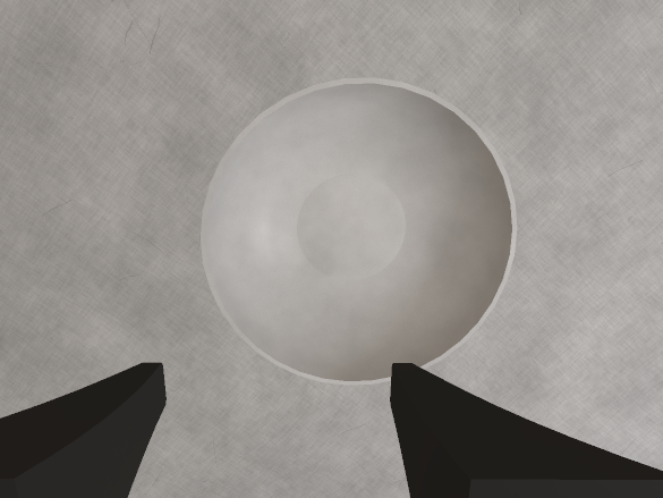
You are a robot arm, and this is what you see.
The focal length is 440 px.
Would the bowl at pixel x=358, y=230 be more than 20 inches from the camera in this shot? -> no
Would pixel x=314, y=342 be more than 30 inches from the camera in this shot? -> no
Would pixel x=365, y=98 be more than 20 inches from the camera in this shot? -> no
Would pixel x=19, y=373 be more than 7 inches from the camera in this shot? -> yes
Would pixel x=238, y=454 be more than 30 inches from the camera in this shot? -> no
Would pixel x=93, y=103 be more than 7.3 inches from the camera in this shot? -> yes
